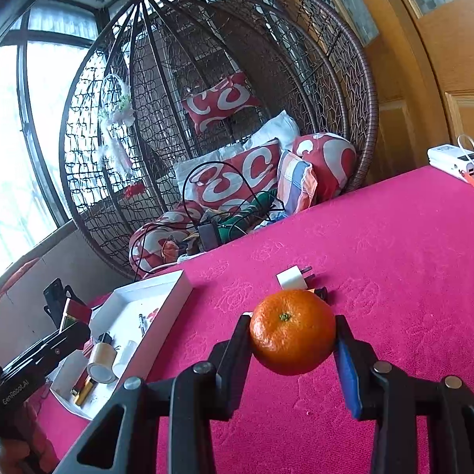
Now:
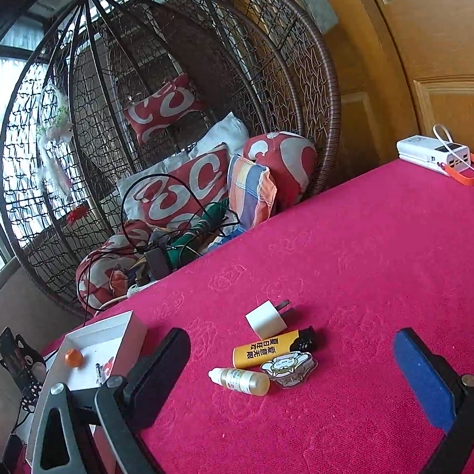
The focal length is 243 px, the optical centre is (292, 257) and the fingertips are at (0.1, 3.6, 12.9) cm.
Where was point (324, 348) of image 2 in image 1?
[332, 304]
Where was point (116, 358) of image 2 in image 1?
[160, 309]
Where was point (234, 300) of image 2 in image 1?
[270, 267]
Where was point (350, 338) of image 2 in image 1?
[353, 299]
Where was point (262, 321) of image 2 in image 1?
[288, 279]
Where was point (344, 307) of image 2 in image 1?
[353, 277]
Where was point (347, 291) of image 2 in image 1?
[359, 266]
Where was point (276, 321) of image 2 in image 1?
[299, 280]
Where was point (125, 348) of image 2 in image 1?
[170, 302]
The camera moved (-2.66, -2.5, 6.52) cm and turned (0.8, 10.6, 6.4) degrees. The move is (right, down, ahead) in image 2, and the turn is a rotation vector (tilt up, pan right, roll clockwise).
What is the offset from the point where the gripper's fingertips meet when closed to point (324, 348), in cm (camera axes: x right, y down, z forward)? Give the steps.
Match in image 1: (332, 304)
Lens distortion: too large to triangulate
Depth ≈ 19.6 cm
Right of the camera ≈ 2.8 cm
Down from the camera ≈ 7.7 cm
Offset = (right, down, depth) - fingertips = (2.8, 7.7, 19.6) - (0.1, 3.6, 12.9) = (2.7, 4.1, 6.7) cm
Between the fingers? no
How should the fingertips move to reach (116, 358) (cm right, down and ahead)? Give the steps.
Match in image 1: (160, 309)
Lens distortion: too large to triangulate
Depth ≈ 22.1 cm
Right of the camera ≈ -21.5 cm
Down from the camera ≈ 12.3 cm
Offset = (right, down, depth) - fingertips = (-21.5, 12.3, 22.1) - (0.1, 3.6, 12.9) = (-21.6, 8.7, 9.2) cm
Between the fingers? no
